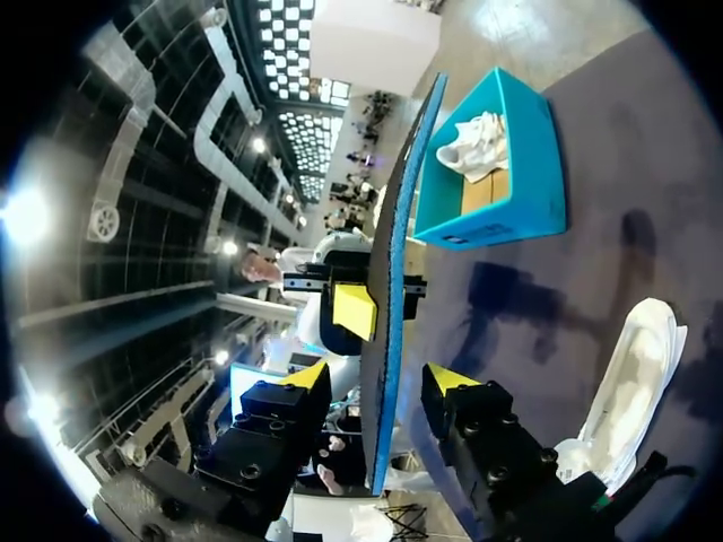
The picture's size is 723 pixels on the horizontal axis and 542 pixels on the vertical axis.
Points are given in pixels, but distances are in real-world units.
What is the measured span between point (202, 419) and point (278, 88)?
9334mm

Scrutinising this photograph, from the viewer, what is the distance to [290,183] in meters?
6.871

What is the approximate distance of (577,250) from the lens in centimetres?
26.4

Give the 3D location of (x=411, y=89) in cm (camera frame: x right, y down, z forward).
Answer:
(84.6, -465.4, 449.4)

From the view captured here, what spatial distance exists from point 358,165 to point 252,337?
236.97 inches

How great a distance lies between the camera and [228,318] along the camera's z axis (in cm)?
578.3

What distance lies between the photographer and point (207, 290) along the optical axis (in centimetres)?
491.3

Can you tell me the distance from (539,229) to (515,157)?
0.431 feet

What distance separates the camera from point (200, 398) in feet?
13.644

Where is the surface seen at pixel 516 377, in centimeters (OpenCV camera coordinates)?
(24.7, 17.8, 34.3)

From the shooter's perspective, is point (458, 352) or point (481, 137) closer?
point (481, 137)

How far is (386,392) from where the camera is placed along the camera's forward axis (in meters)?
0.079

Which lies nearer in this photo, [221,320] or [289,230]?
[221,320]

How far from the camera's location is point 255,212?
6464 millimetres

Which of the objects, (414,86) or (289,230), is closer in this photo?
(414,86)

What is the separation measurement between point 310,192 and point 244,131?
9.659 ft

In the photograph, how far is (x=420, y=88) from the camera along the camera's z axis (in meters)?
3.872

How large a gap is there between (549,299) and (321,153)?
25.338ft

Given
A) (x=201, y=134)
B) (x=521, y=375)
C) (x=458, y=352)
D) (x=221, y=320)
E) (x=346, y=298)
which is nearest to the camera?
(x=346, y=298)

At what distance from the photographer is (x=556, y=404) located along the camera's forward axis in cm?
24.2

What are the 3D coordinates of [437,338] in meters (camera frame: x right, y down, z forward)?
(0.177, 0.178, 0.668)

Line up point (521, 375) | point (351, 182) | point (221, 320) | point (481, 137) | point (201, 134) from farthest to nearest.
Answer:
point (351, 182)
point (221, 320)
point (201, 134)
point (481, 137)
point (521, 375)

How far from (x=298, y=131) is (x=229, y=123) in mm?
2480
